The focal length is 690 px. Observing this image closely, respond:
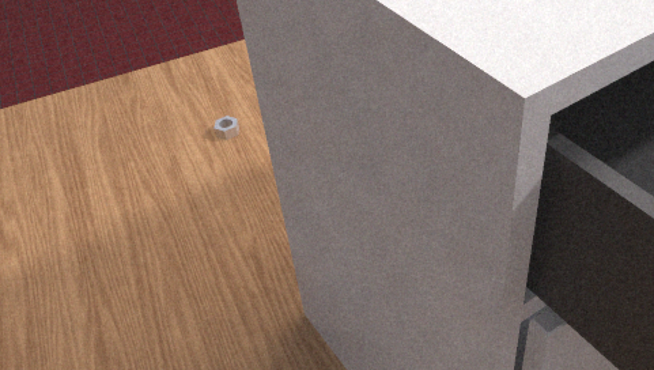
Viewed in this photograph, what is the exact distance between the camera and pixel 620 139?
37.5cm

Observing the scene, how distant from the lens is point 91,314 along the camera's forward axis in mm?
660

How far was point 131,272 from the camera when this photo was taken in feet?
2.27

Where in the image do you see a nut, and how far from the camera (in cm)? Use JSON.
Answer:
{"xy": [226, 128], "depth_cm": 82.3}

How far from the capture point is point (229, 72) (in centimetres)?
93.3

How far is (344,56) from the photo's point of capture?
1.059 feet
